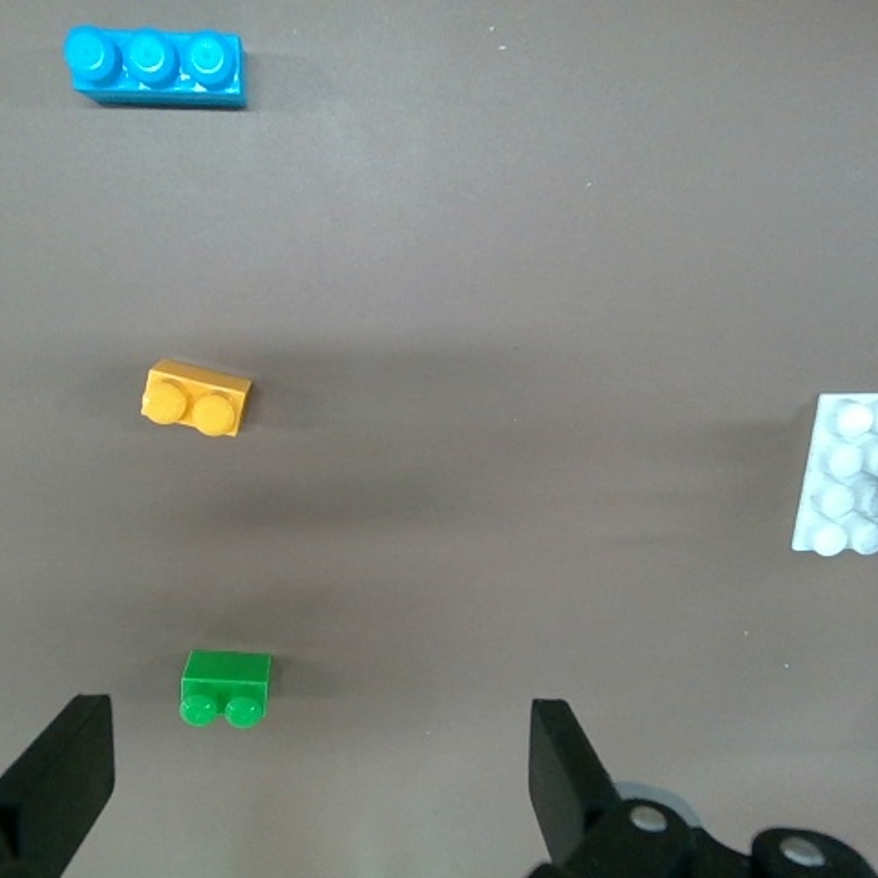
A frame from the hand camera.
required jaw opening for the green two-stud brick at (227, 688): 6cm
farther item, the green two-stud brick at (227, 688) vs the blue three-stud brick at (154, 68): The green two-stud brick
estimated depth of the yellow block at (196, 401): 45cm
